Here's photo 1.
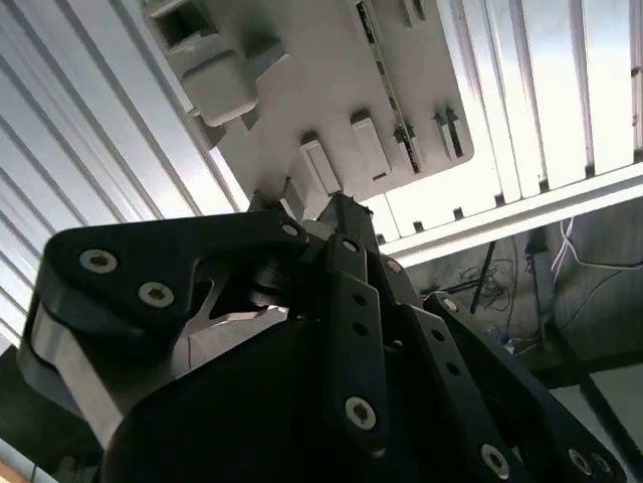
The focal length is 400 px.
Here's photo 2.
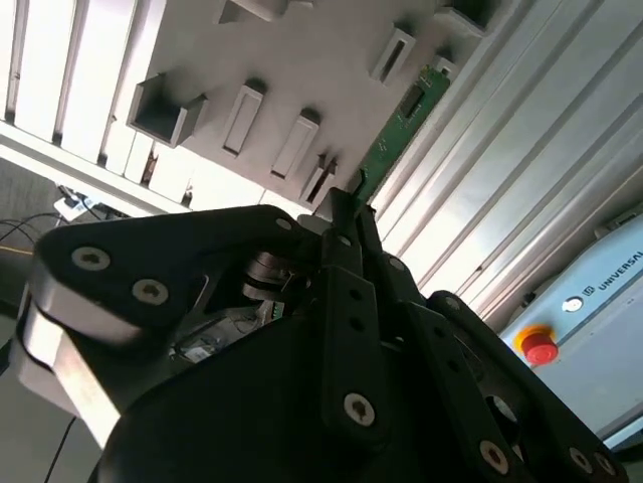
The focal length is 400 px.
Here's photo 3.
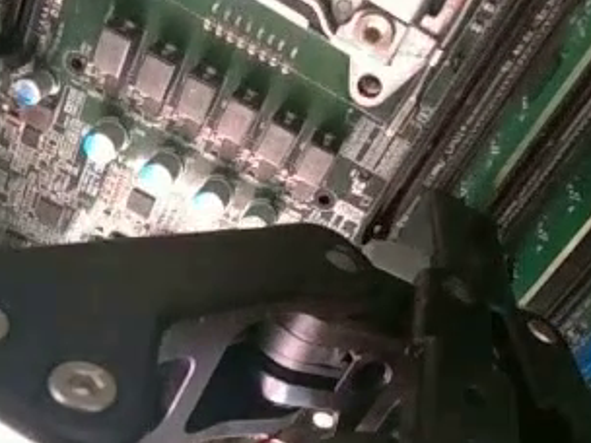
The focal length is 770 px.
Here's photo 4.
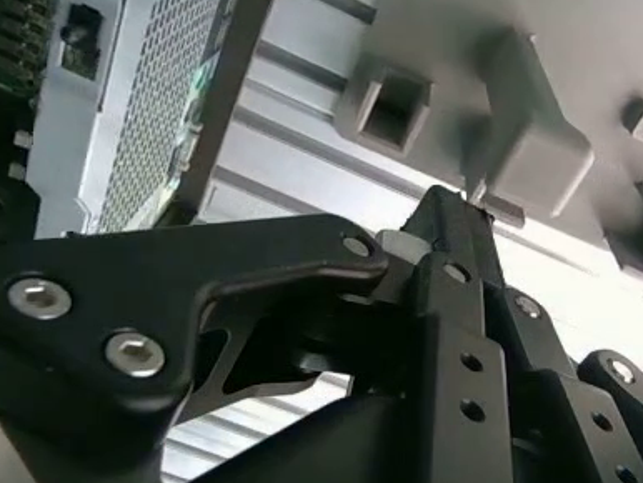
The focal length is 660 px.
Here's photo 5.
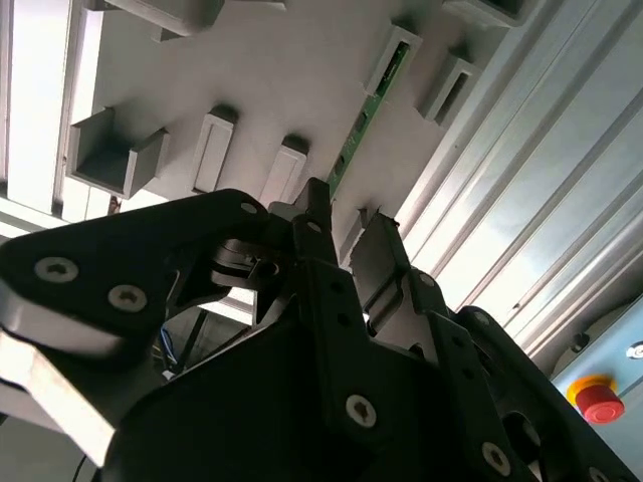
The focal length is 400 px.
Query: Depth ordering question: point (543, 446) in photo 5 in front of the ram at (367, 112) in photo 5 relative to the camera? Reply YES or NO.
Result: YES
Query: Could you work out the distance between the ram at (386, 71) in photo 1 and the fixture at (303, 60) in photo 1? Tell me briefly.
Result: About 67 mm apart.
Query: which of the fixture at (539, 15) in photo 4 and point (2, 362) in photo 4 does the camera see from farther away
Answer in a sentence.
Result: It's the fixture at (539, 15) in photo 4.
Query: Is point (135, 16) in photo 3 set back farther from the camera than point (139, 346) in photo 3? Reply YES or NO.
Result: YES
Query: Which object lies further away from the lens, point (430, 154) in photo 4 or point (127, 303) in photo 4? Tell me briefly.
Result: point (430, 154) in photo 4
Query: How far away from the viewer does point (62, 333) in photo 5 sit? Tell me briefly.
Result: Estimated at 64 mm.
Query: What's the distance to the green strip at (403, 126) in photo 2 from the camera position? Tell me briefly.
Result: Roughly 159 mm from the viewpoint.
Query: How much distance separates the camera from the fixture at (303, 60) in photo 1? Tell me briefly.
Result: Close to 314 mm.
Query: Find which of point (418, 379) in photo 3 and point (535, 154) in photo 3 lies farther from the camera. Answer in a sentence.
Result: Point (535, 154) in photo 3 is deeper.
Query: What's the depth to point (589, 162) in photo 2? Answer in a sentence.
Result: I'd estimate 326 mm.
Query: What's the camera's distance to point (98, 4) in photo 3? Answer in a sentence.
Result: I'd estimate 183 mm.
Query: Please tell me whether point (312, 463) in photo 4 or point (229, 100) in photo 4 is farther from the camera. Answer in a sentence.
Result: Point (229, 100) in photo 4 lies farther out.
